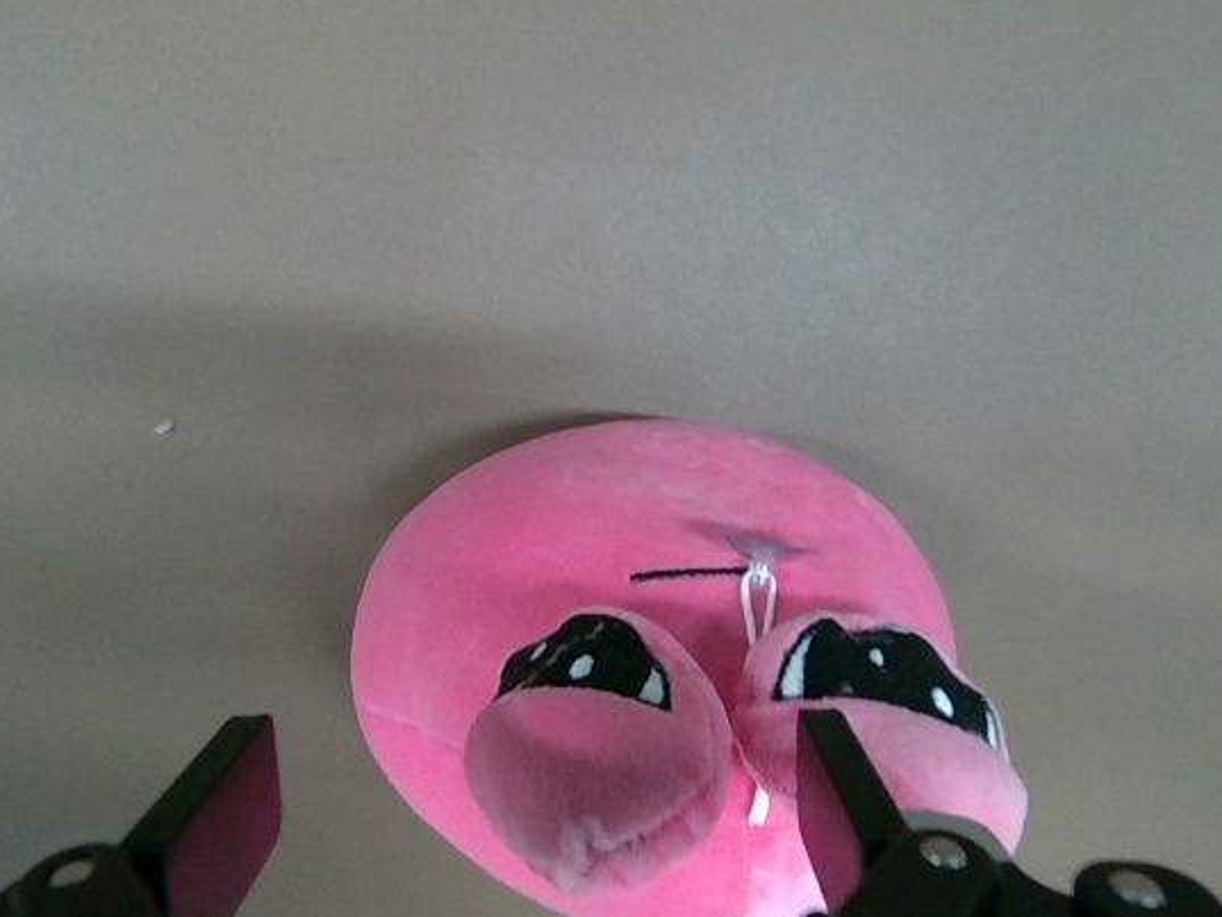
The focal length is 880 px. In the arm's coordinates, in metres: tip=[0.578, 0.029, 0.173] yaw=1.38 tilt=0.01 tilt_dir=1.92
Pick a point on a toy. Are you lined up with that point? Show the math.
Toy: pixel (615, 542)
Where the gripper would land: (538, 726)
Offset right in the image ≈ 0.017 m
Offset up in the image ≈ 0.018 m
Image right, in the arm's axes = (cos(yaw), sin(yaw)) = (cos(1.38), sin(1.38)) = (0.190, 0.982)
Image up, in the arm's axes = (-sin(yaw), cos(yaw)) = (-0.982, 0.190)
Move = offset right × image right + offset up × image up = 0.017 × (0.190, 0.982) + 0.018 × (-0.982, 0.190) = (-0.014, 0.020) m
Goal = tip + move = (0.578, 0.029) + (-0.014, 0.020) = (0.564, 0.049) m
Length of the move = √((-0.014)² + 0.020²) = 0.024 m
Lined up (within 0.02 m)? 0.024 ≥ 0.02, so no
